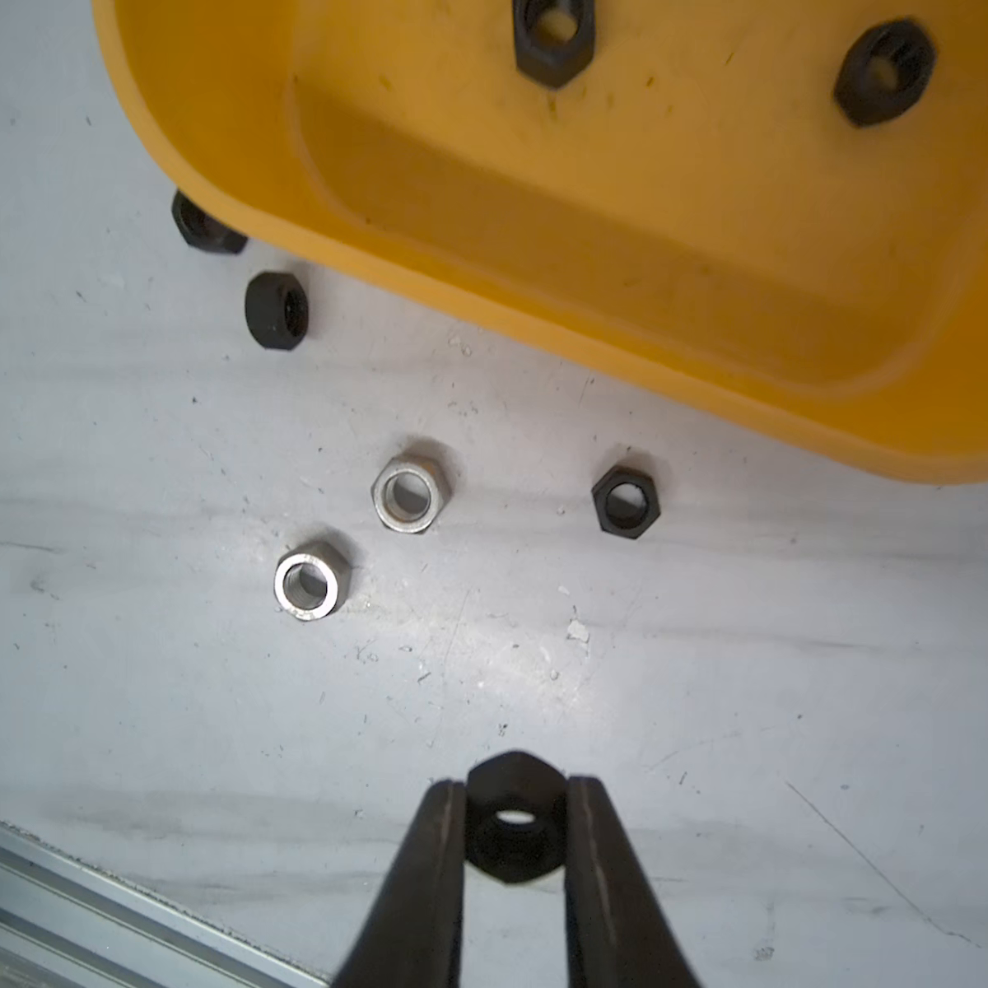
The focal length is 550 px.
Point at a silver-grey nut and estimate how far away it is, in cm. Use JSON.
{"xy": [407, 488], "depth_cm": 19.6}
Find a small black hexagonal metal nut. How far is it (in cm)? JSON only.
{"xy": [627, 509], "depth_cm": 19.1}
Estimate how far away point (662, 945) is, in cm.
6.1
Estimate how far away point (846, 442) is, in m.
0.121
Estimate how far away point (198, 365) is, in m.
0.198
